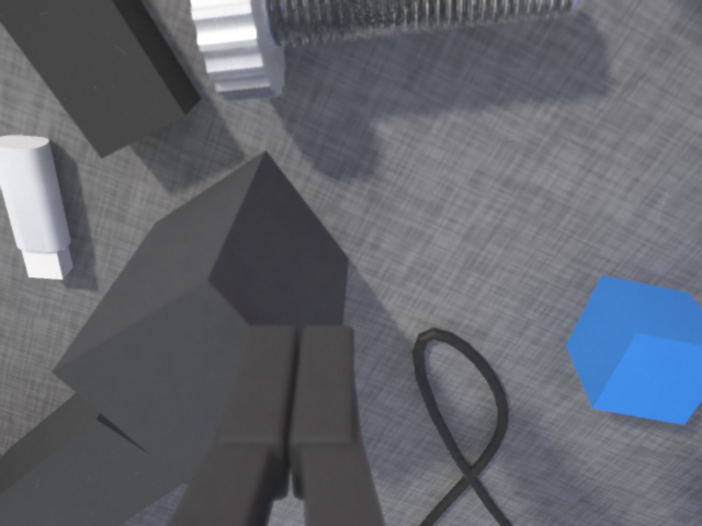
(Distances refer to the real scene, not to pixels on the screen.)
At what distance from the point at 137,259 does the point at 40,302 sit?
0.071m

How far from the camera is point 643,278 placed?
0.655 ft

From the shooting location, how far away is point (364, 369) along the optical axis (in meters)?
0.226

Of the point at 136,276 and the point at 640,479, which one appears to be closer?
the point at 136,276

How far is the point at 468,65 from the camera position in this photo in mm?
165

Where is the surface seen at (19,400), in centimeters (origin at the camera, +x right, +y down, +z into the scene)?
(-13.7, 5.7, 24.2)

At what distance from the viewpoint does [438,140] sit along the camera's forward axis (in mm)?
177

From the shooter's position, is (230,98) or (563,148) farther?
(563,148)

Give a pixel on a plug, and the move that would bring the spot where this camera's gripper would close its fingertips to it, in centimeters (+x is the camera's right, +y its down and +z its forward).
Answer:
(35, 205), offset (-8.8, -3.6, 6.7)

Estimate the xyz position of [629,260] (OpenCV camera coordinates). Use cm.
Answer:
(9.3, -0.1, 19.6)

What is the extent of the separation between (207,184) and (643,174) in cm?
13.6

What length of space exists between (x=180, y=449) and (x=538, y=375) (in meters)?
0.139

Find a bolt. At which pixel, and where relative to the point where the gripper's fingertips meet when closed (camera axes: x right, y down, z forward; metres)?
[270, 23], offset (-0.009, -0.074, 0.023)

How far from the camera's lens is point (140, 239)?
0.652 ft

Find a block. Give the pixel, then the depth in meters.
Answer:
(203,309), 0.122 meters

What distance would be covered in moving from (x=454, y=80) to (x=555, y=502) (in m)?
0.196

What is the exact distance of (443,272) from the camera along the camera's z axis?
0.201m

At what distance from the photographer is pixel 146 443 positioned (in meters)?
0.144

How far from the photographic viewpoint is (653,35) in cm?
15.9

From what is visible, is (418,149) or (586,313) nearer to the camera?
(418,149)
